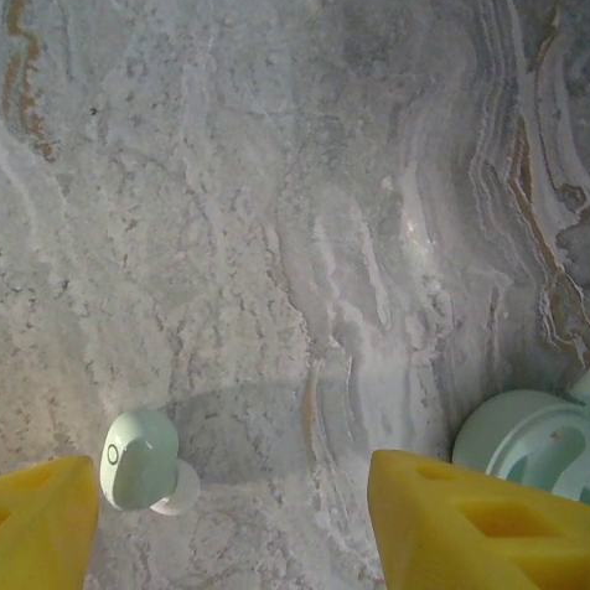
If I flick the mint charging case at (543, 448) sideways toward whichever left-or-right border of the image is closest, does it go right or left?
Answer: right
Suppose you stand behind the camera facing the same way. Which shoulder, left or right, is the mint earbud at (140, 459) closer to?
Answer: left
